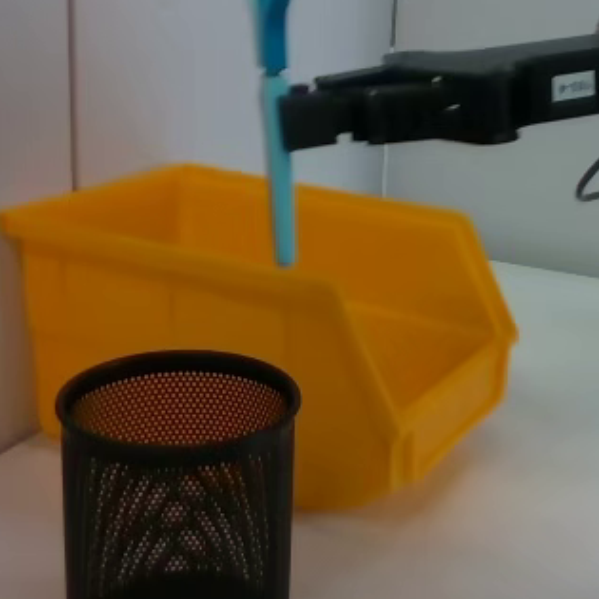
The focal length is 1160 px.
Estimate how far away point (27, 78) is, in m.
0.55
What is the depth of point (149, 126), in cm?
64.8
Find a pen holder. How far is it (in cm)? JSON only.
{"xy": [177, 531], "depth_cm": 38.7}
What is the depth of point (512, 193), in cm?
95.7
